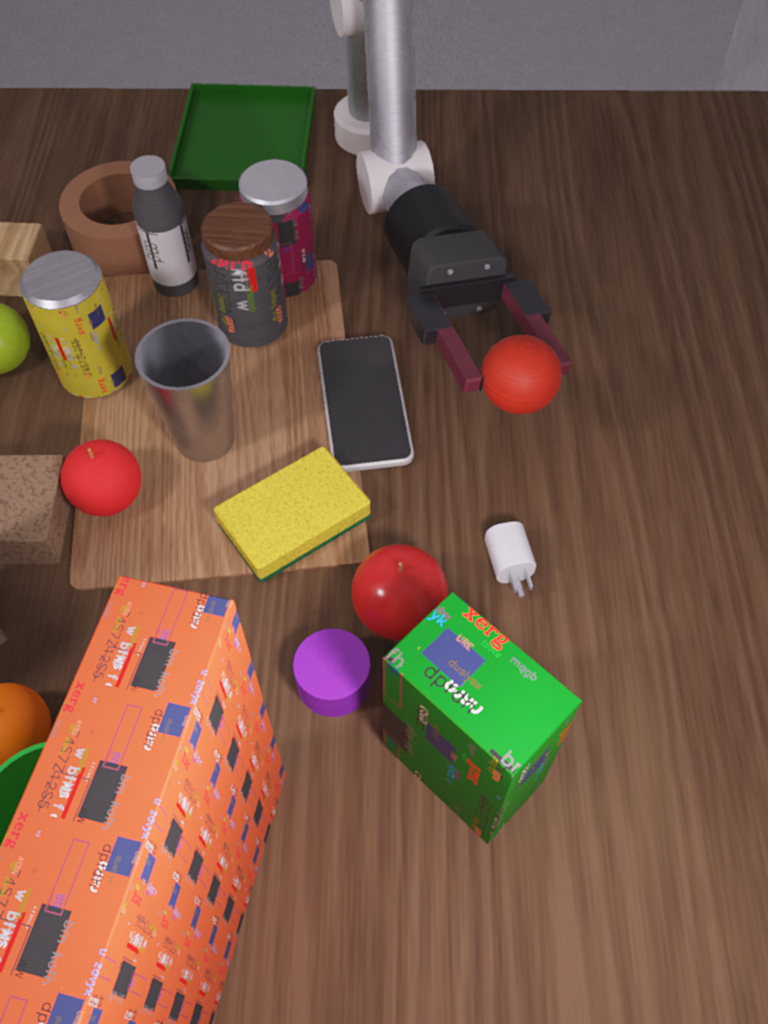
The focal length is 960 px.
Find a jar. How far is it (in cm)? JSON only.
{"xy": [287, 217], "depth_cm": 85.0}
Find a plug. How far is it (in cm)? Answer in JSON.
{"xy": [510, 554], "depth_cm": 74.9}
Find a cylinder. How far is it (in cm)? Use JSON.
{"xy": [332, 672], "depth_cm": 69.2}
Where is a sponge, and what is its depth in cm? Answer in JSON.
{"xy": [292, 513], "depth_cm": 77.1}
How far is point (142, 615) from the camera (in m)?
0.447
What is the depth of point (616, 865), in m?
0.653
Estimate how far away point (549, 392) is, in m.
0.735
